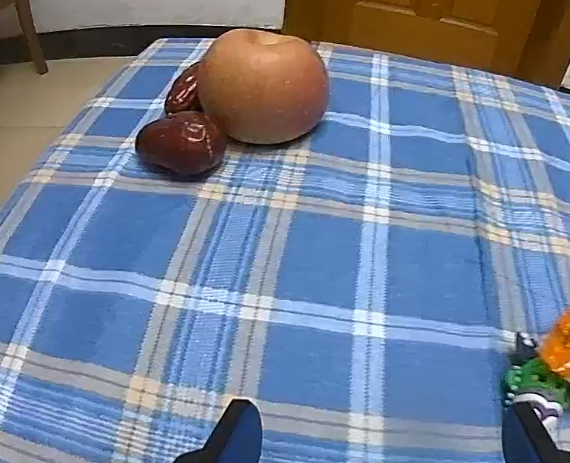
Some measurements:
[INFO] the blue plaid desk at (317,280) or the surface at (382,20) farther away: surface at (382,20)
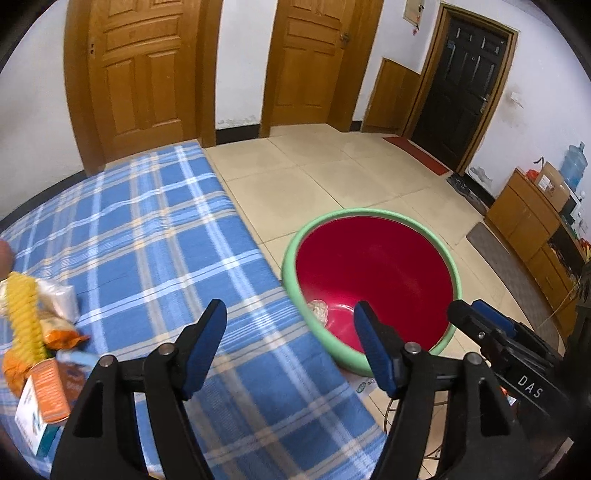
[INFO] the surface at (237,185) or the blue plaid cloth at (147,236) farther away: surface at (237,185)
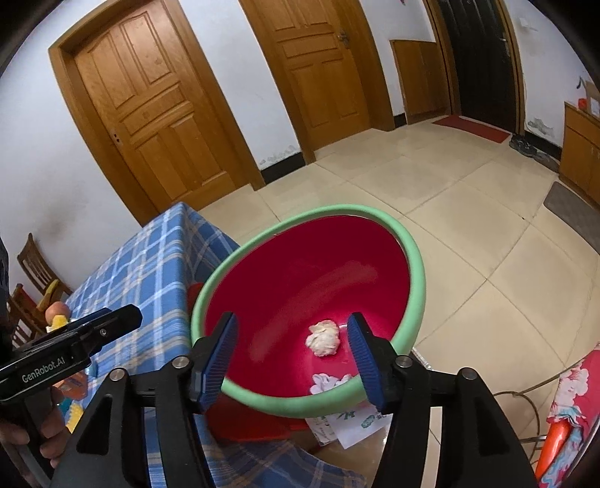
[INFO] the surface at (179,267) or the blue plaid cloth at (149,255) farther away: blue plaid cloth at (149,255)
